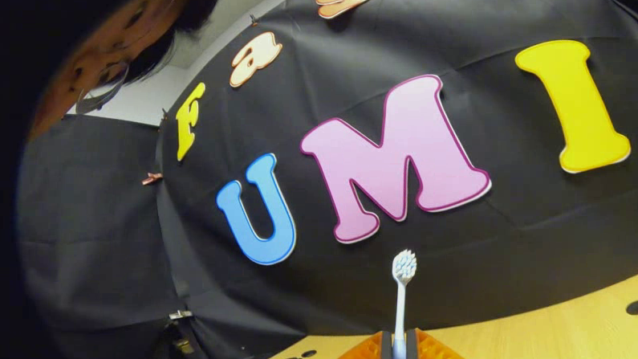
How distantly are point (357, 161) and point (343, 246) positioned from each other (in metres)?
0.219

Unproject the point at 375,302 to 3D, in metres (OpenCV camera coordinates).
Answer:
(0.126, 0.340, 0.554)

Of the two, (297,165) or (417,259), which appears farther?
(297,165)

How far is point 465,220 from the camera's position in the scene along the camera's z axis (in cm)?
40.7

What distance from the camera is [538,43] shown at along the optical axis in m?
0.297

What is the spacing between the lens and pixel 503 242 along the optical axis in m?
0.363

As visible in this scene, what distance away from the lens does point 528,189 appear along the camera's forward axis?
1.093ft

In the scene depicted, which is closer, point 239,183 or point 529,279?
point 529,279

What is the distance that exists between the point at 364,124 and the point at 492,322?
570 millimetres

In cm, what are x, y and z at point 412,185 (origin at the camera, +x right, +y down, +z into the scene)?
(17.5, 1.0, 46.4)

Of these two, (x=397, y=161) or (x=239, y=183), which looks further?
(x=239, y=183)

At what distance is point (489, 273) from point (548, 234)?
14.7 centimetres

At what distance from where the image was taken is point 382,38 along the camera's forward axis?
51.9 centimetres

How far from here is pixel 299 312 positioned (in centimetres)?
72.8

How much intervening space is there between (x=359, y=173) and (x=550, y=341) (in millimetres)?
524

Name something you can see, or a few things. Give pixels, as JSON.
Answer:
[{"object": "toothbrush", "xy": [401, 321]}]

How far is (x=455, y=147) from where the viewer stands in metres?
0.414

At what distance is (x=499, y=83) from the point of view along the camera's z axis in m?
0.361
